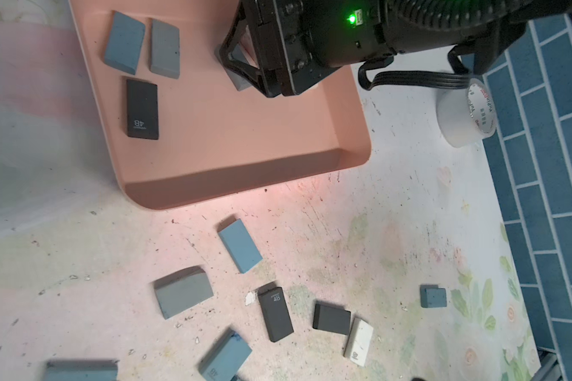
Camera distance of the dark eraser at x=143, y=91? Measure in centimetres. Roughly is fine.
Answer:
25 cm
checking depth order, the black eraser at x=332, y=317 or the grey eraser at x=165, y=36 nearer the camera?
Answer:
The grey eraser
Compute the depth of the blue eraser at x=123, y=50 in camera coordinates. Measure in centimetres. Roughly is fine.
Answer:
24 cm
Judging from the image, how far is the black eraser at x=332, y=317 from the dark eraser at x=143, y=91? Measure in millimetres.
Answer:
281 mm
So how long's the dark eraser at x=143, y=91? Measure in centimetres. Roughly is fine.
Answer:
5 cm
